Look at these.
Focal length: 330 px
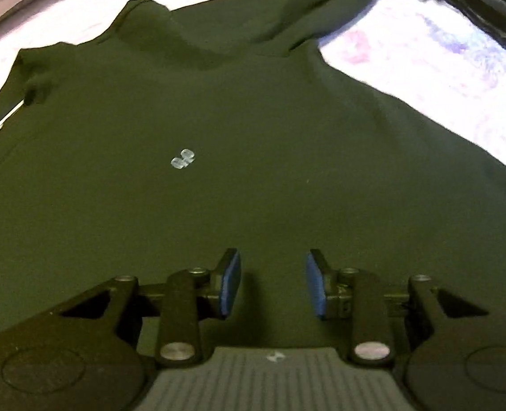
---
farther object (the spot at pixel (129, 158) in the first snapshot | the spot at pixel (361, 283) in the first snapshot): the spot at pixel (129, 158) in the first snapshot
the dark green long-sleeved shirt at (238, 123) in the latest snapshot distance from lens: 23.4 cm
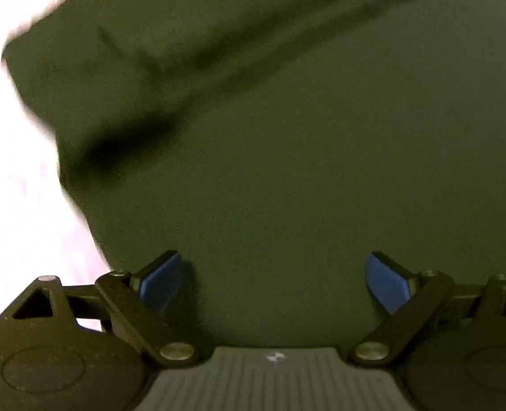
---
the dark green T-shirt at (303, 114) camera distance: 17.3 cm
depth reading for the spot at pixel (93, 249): 17.2 cm
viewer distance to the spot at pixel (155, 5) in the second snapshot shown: 19.9 cm
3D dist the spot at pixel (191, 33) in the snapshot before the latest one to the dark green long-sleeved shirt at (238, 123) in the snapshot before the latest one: 11.9 cm
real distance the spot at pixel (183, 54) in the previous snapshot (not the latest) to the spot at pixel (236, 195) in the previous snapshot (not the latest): 14.2 cm
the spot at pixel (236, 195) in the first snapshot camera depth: 21.2 cm
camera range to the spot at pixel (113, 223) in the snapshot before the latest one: 19.9 cm
